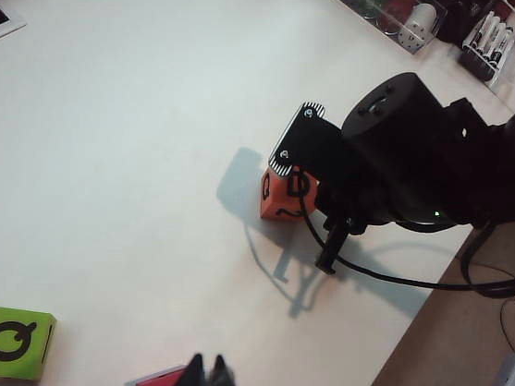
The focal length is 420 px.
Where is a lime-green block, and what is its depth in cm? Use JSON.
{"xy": [7, 342], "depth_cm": 32.0}
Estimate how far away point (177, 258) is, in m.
0.434
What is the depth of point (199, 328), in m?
0.416
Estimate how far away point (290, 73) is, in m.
0.569
